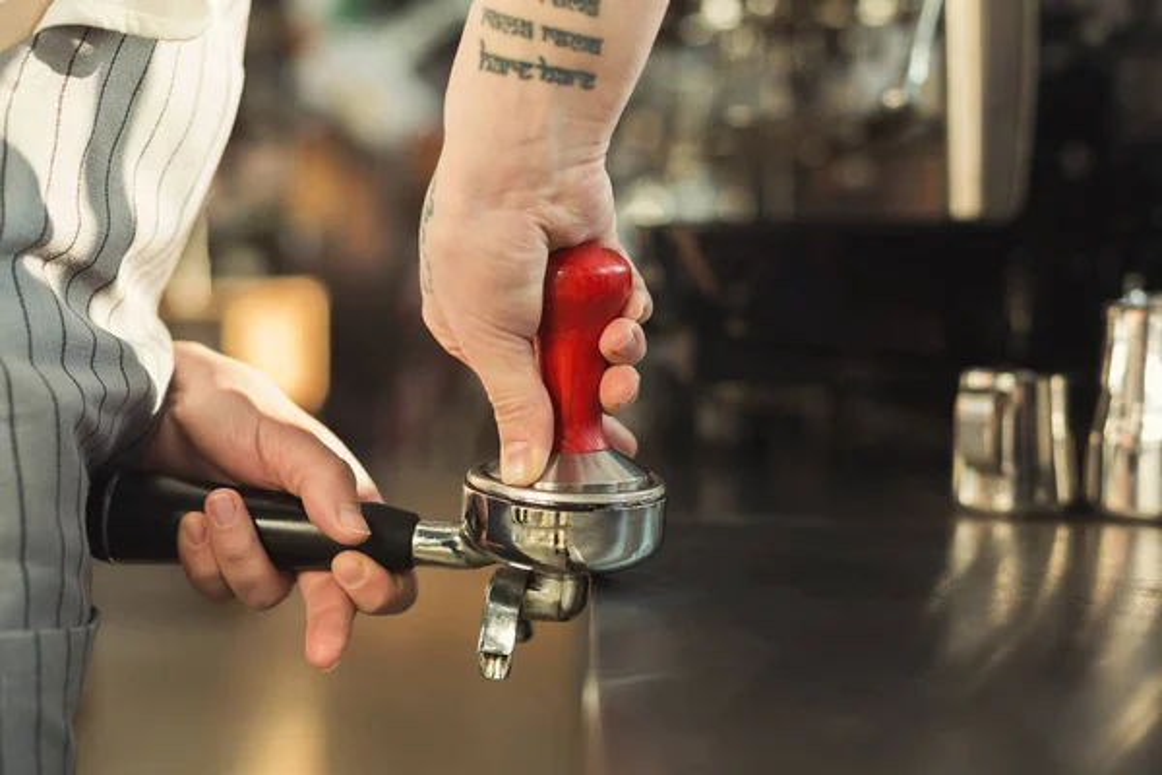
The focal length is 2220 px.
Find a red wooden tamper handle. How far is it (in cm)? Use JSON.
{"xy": [578, 338], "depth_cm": 73.3}
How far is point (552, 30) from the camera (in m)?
0.694
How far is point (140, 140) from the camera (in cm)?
83.3
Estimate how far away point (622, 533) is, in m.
0.731
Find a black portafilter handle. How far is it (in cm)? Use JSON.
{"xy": [275, 518], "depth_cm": 83.2}
